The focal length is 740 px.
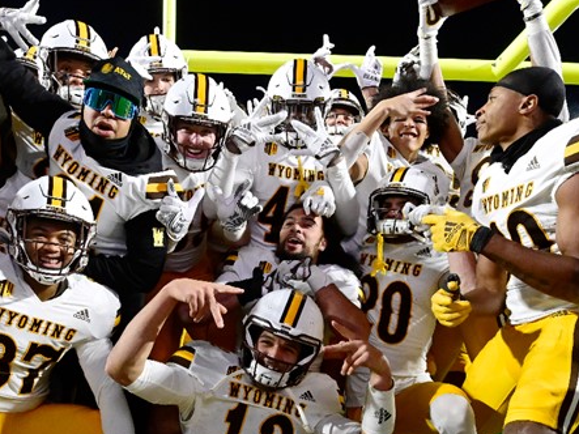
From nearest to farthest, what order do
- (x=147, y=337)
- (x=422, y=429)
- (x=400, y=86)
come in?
1. (x=147, y=337)
2. (x=422, y=429)
3. (x=400, y=86)

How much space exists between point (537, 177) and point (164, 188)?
162 centimetres

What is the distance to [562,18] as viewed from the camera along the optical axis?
731cm

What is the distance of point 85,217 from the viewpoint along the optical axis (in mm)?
2941

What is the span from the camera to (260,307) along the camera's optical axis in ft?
8.77

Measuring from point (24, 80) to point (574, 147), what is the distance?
8.24ft

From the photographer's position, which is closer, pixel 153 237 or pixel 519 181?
pixel 519 181

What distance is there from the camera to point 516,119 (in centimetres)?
267

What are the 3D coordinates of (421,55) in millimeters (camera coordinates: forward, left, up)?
(4933, -855, 1036)

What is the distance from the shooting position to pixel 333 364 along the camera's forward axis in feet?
9.87

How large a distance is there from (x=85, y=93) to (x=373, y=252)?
5.47 ft

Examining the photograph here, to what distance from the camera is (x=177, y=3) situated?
25.9 feet

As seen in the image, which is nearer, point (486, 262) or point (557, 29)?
point (486, 262)

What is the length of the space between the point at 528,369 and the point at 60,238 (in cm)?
181

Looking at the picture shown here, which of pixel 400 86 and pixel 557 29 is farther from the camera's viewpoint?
pixel 557 29

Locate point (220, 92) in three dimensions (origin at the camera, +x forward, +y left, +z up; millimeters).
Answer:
(3742, 347, 613)

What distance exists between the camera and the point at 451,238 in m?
2.27

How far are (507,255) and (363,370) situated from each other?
149 centimetres

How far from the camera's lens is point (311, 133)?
14.6ft

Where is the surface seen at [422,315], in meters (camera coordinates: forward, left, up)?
(3.74, -0.68, -0.51)

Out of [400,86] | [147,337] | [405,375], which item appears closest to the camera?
[147,337]

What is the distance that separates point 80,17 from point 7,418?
7216 millimetres

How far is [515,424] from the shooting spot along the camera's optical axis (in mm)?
2208
